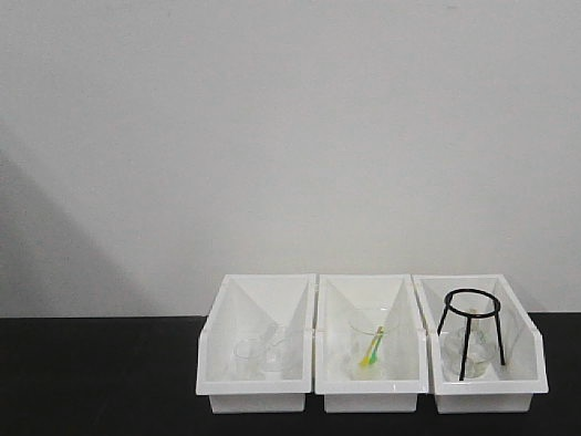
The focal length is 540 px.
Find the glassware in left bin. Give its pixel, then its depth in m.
(265, 357), 0.876 m
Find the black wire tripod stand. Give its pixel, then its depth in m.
(447, 300), 0.921 m
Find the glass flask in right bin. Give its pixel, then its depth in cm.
(478, 361), 86.3 cm
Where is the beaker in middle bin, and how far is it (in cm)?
(371, 331), 93.8 cm
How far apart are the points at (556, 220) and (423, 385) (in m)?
0.418
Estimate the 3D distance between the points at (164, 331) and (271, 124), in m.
0.413
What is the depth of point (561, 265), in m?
0.992
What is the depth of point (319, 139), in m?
0.887
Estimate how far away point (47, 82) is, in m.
0.840
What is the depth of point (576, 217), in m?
0.957
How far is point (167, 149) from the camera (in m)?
0.892
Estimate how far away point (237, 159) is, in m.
0.892
